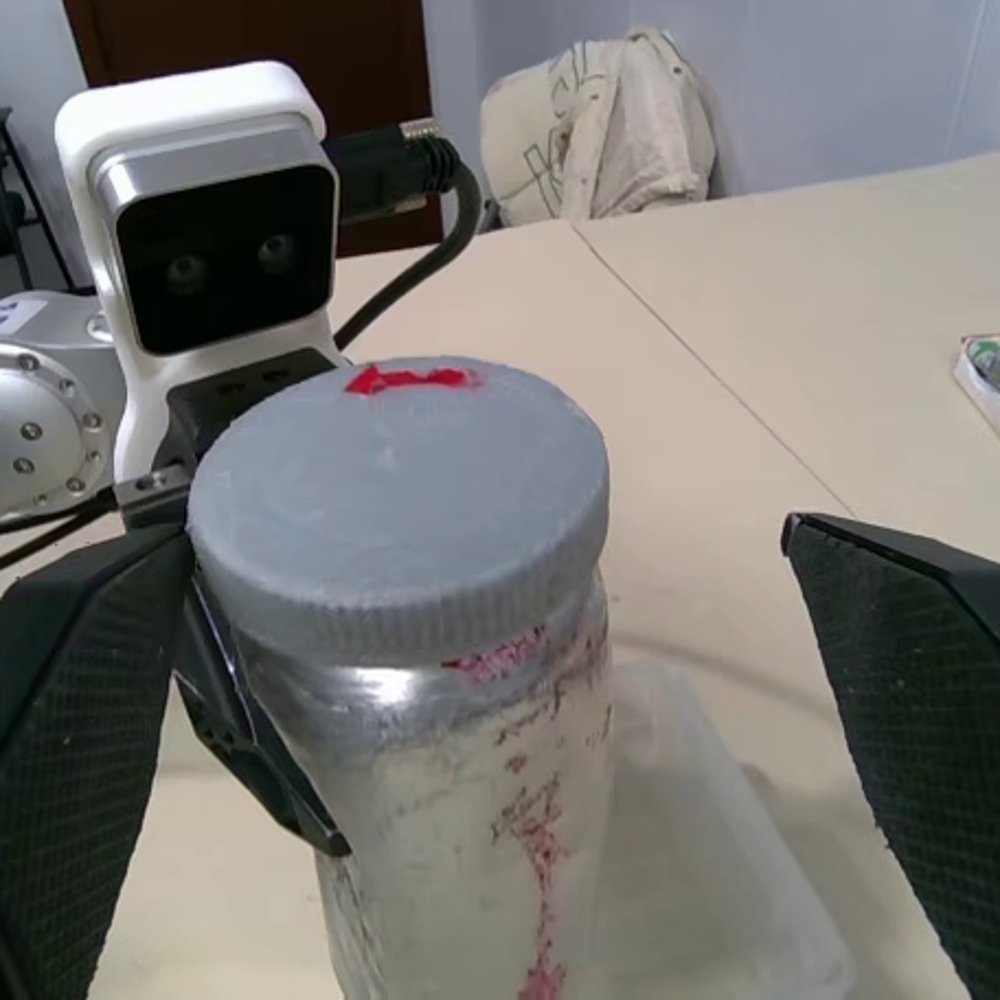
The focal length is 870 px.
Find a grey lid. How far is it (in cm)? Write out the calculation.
Position in the image: (380, 518)
Edges: (189, 510), (606, 510)
Size in the image = 606 − 189 = 417 px
Actual size ≈ 4.6 cm
Depth = focal length × actual size ÷ size in the image = 870 × 4.6 ÷ 417 = 9.6 cm
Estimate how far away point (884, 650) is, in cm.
8.2
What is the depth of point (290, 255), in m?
0.17
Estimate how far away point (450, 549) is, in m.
0.09
